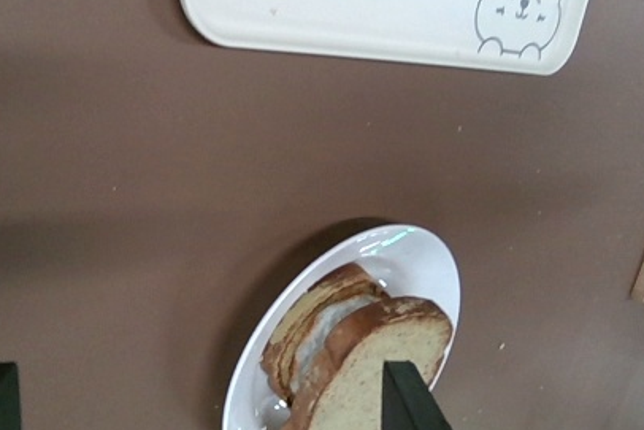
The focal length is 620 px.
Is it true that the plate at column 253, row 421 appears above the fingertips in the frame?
No.
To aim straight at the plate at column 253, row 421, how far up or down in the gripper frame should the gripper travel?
Nudge it 15.2cm down.
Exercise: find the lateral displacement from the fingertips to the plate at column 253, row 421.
1.8cm right.
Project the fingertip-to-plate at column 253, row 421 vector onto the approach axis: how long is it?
Close to 24.5cm.
